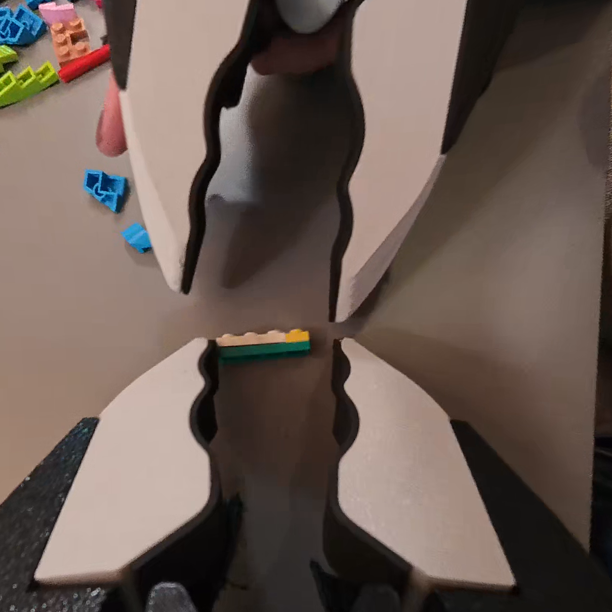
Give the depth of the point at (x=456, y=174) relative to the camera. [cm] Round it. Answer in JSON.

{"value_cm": 18}

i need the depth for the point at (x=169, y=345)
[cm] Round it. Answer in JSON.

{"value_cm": 15}

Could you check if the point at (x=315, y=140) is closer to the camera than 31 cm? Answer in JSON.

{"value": true}

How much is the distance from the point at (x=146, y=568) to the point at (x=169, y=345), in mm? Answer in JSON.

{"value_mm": 97}

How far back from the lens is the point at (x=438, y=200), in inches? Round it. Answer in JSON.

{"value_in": 7}

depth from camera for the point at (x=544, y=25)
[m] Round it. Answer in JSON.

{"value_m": 0.22}

